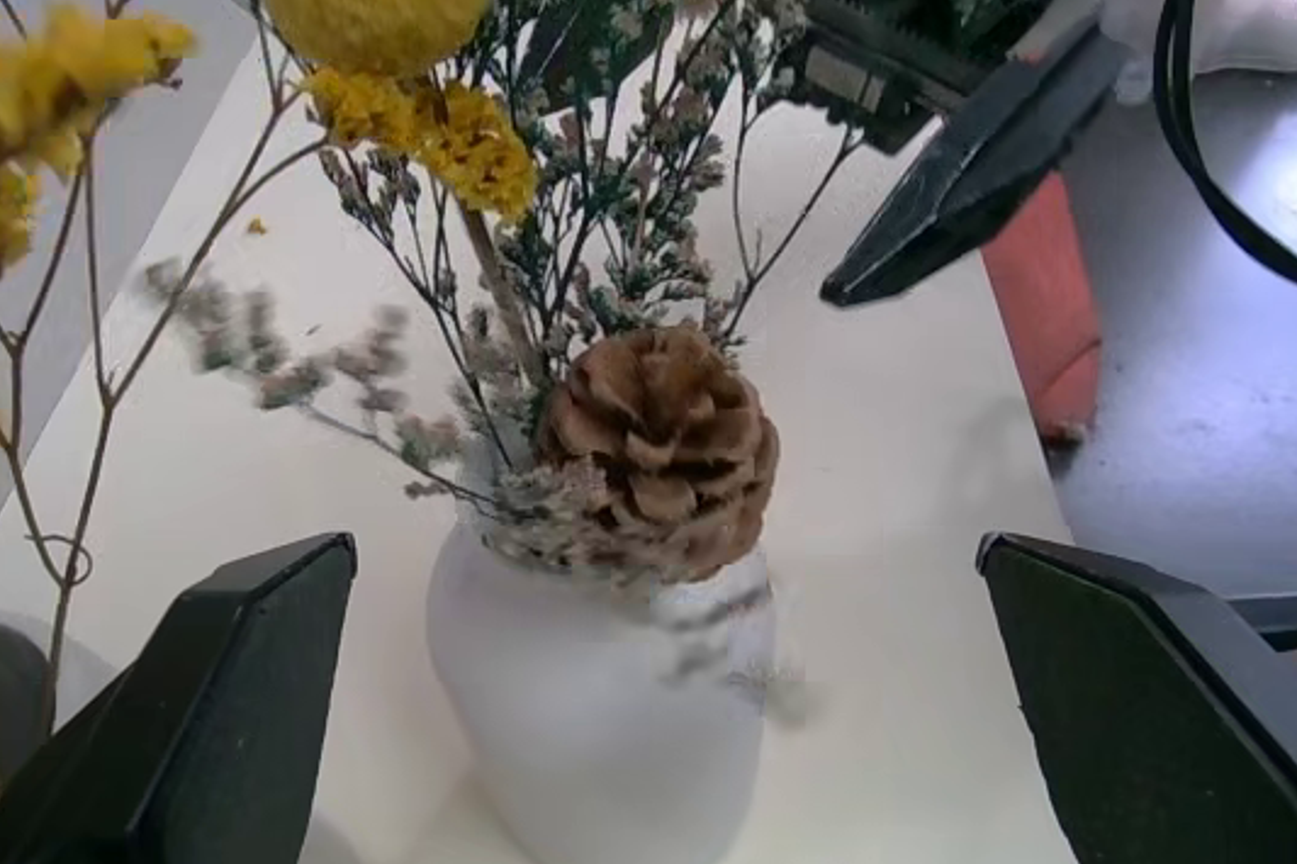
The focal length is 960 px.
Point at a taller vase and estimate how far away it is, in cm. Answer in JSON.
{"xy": [611, 716], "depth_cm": 21.8}
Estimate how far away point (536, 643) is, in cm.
21.3
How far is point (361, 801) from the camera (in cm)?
28.9
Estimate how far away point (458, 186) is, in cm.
13.5
